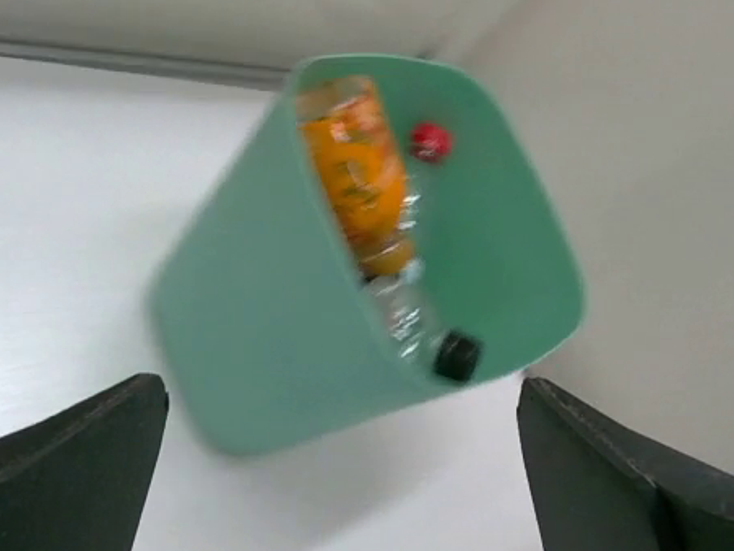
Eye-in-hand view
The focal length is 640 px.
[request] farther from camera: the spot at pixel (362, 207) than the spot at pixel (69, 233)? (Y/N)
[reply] N
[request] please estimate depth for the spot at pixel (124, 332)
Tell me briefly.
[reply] It's roughly 500 mm from the lens.
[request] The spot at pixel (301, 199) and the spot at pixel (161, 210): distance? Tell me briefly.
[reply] Close to 265 mm.
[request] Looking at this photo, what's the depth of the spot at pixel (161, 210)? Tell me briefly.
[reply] Approximately 568 mm.
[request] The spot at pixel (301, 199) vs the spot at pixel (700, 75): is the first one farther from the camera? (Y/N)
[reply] N
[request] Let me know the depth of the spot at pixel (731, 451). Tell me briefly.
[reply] It's 672 mm away.
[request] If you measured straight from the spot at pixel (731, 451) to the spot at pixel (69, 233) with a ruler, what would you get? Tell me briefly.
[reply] Looks like 688 mm.
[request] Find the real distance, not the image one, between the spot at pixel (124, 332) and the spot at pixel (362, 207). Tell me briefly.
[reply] About 244 mm.
